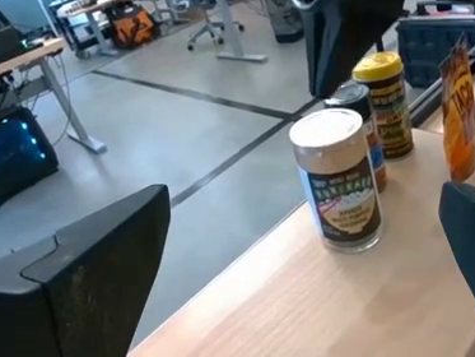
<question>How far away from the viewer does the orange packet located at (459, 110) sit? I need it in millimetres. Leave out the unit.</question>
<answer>365</answer>
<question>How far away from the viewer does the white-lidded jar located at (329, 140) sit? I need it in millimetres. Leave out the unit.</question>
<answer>308</answer>
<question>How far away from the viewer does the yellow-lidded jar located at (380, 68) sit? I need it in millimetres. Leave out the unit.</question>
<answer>405</answer>
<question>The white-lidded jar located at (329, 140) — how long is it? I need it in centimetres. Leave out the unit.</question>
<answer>12</answer>
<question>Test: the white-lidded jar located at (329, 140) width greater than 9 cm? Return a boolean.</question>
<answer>False</answer>
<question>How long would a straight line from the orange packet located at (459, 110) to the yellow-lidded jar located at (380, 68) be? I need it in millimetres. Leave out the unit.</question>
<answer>83</answer>
